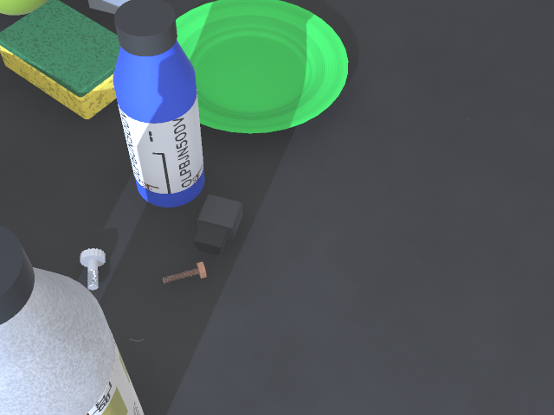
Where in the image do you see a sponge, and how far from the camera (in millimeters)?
(64,56), 466 millimeters

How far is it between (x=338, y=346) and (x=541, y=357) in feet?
0.379

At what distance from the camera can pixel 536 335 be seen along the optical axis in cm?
38.8

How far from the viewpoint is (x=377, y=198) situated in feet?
1.445

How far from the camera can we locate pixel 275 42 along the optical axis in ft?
1.699

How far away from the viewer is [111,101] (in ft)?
1.571

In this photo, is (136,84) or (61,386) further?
(136,84)

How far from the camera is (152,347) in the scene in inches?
14.79

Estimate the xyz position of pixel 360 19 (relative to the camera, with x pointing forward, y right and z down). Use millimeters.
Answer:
(543, 68, -152)

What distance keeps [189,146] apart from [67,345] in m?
0.189

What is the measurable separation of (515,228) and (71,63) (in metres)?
0.317

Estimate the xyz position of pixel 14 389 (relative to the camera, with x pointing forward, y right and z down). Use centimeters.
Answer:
(21.6, -8.4, 5.9)

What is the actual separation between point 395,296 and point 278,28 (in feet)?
0.778

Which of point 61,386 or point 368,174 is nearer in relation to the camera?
point 61,386

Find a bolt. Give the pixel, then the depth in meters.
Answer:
(92, 264), 0.393 meters

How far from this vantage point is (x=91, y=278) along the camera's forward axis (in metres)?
0.389

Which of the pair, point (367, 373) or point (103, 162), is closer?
point (367, 373)

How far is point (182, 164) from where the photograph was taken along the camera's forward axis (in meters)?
0.401

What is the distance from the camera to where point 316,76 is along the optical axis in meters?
0.491
